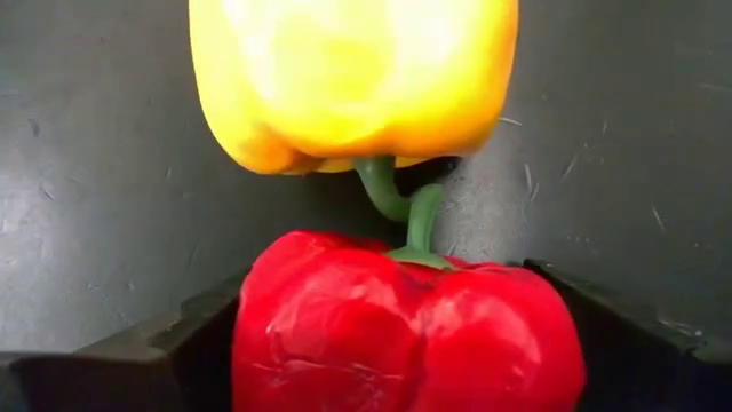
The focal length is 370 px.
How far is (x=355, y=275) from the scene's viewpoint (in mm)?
70

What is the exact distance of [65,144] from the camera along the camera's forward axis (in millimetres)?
134

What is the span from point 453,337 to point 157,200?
0.110 m

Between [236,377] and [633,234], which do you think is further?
[633,234]

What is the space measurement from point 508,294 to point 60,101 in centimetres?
16.6

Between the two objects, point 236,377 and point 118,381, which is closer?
point 118,381

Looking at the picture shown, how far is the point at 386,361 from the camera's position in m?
0.066

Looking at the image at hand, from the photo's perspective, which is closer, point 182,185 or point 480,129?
point 480,129

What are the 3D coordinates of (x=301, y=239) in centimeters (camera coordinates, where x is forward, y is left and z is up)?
(8.3, 1.5, -0.6)

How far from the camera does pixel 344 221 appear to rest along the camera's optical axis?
120 mm

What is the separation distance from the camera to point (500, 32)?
2.57 inches

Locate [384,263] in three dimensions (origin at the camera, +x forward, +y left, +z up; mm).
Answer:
(73, -3, -10)

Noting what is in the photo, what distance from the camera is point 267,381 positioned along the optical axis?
6.7 centimetres

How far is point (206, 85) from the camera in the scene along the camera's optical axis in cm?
7.2

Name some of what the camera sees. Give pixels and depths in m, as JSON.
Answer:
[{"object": "red bell pepper", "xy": [406, 333], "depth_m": 0.066}]

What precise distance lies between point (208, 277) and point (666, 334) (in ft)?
0.391

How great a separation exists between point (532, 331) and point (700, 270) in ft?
0.261

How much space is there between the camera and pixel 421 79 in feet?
0.207
